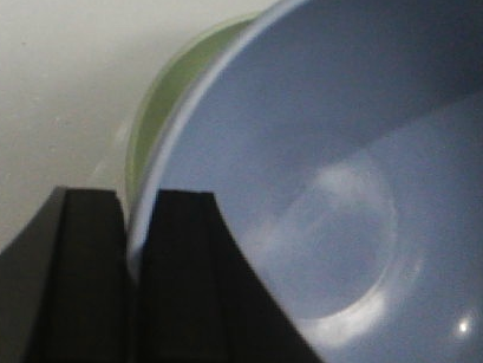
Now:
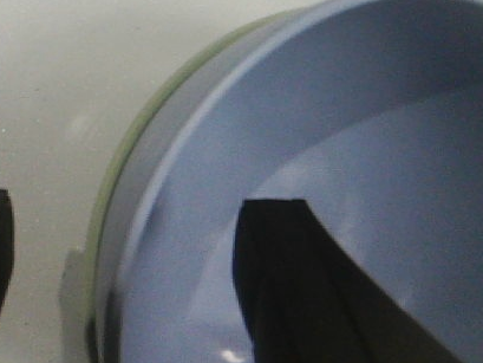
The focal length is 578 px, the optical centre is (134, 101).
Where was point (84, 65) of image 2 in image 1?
[127, 71]
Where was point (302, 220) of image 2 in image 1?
on the gripper
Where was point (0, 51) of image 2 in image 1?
[72, 64]
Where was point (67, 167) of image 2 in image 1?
[120, 138]
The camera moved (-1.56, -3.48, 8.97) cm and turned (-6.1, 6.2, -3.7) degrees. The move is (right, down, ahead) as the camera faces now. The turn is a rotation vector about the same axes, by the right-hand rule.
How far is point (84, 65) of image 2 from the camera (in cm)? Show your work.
In image 1: (127, 71)
Lens distortion: small
Corrected for the turn = (127, 71) rotated by (6.1, -6.2, 3.7) degrees = (68, 6)
Shift in y = 6 - 65 = -59 px
Pixels from centre = 6 - 101 = -95 px
Depth = (focal length × move down - pixels from centre × move ahead) / shift = (578 × (-3.48) - (-95) × 8.97) / (-59) = (-2011.44 - (-852.15)) / (-59) = -1159.29 / (-59) = 19.6 cm
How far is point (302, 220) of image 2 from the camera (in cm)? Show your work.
In image 1: it moves with the camera, so can't triangulate
Estimated depth ≈ 10.4 cm
